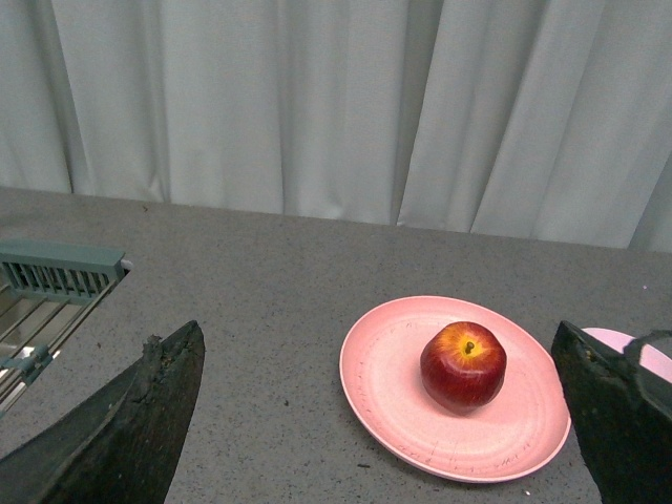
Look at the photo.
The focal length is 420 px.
Prompt: I want the one farther from the camera, point [605, 290] or point [278, 459].
Response: My answer is point [605, 290].

Prompt: How far apart are point [99, 231] and point [278, 459] in real space, point to point? Roughly is fine.
Response: Roughly 51 cm in a straight line.

Prompt: Can you tell how far point [500, 271] is from the camera? Roughly is fine.
Response: The camera is 63 cm from point [500, 271].

Prompt: Is point [281, 251] in excess of 29 cm from the lens?
Response: yes

Prompt: checking depth order, point [287, 403] or point [41, 307] nearer the camera?
Response: Point [287, 403] sits closer.

Prompt: What's the distance from my viewpoint to point [99, 231]? Roughly is fine.
Response: 68 cm or so.

